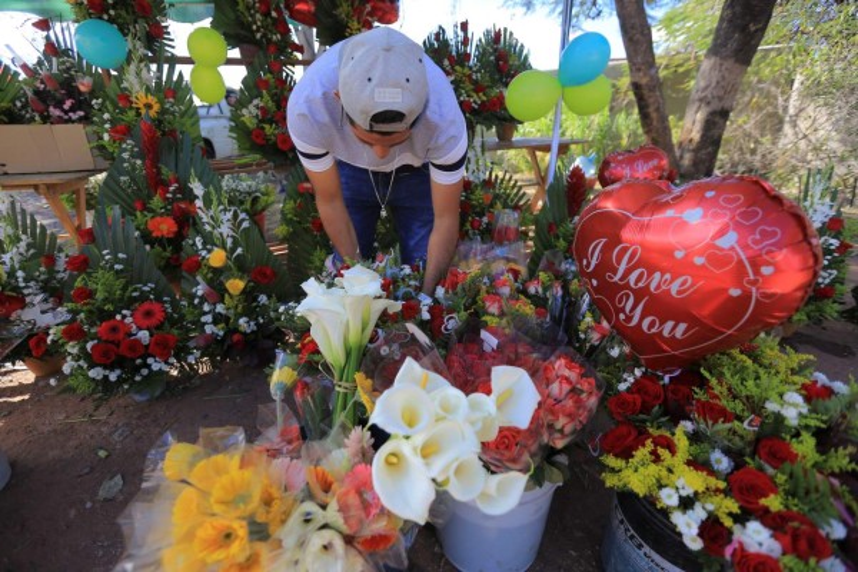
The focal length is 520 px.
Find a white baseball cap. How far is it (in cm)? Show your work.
Pixel: (382, 79)
Opposite edges: (373, 29), (391, 132)
Size in pixels = √((391 − 373)² + (132 − 29)²) = 105 px
Physical size ≈ 22.1 cm
Depth = focal length × physical size / size in pixels = 520 × 22.1 / 105 = 109.4 cm
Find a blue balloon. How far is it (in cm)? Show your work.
Pixel: (584, 59)
Opposite edges: (561, 85), (604, 36)
Size in pixels = √((604 − 561)² + (85 − 36)²) = 65 px
Physical size ≈ 24.9 cm
Depth = focal length × physical size / size in pixels = 520 × 24.9 / 65 = 199.2 cm
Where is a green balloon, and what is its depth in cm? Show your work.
Pixel: (532, 95)
Opposite edges: (508, 110), (556, 79)
Size in pixels = √((556 − 508)² + (110 − 79)²) = 57 px
Physical size ≈ 23.4 cm
Depth = focal length × physical size / size in pixels = 520 × 23.4 / 57 = 213.5 cm
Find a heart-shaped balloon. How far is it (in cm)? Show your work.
Pixel: (694, 265)
Opposite edges: (579, 270), (820, 256)
Size in pixels = √((820 − 579)² + (270 − 256)²) = 241 px
Physical size ≈ 44.9 cm
Depth = focal length × physical size / size in pixels = 520 × 44.9 / 241 = 96.9 cm
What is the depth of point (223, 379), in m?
1.834
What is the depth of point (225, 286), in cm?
167.5
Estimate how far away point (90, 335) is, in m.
1.525
